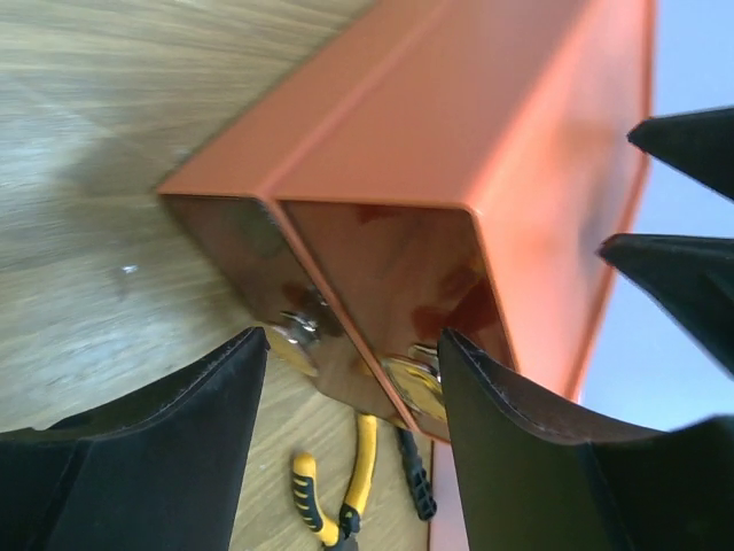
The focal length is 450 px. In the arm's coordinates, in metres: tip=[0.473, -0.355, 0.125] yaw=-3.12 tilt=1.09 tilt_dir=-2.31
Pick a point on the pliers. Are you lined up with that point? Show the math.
Pliers: pixel (340, 534)
Where the gripper would land if lowered straight down: (187, 299)
Offset right in the picture ~ 0.097 m
Offset up in the picture ~ -0.187 m
Picture right, in the arm's axes = (cos(yaw), sin(yaw)) = (cos(-3.12), sin(-3.12)) = (-1.000, -0.022)
Picture up, in the arm's axes = (-sin(yaw), cos(yaw)) = (0.022, -1.000)
Move = offset right * picture right + offset up * picture up = 0.097 * (-1.000, -0.022) + (-0.187) * (0.022, -1.000) = (-0.101, 0.185) m
Goal = tip + move = (0.473, -0.355) + (-0.101, 0.185) = (0.372, -0.170) m
Length of the move = sqrt((-0.101)**2 + 0.185**2) = 0.211 m
Lined up (within 0.02 m)? 0.211 >= 0.02, so no
